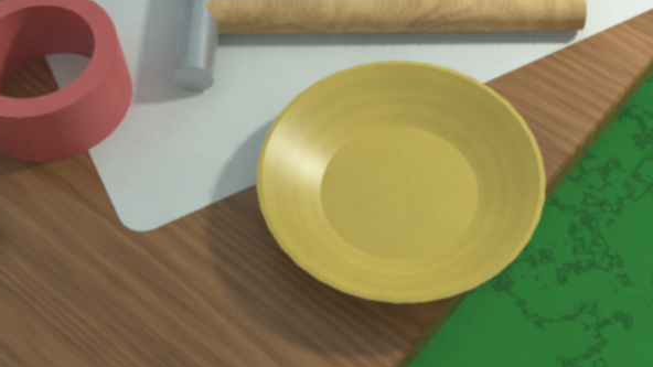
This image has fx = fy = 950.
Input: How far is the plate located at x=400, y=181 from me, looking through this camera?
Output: Approximately 0.589 m.
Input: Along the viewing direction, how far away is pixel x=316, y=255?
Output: Approximately 0.548 m.
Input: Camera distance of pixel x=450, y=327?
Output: Approximately 1.214 m.
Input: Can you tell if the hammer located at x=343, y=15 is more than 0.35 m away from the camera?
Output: Yes.
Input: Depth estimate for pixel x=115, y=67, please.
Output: Approximately 0.596 m.
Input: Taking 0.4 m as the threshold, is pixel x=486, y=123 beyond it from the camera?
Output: Yes.
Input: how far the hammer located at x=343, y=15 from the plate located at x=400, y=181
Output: Approximately 0.127 m.
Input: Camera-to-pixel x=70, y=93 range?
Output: Approximately 0.578 m.
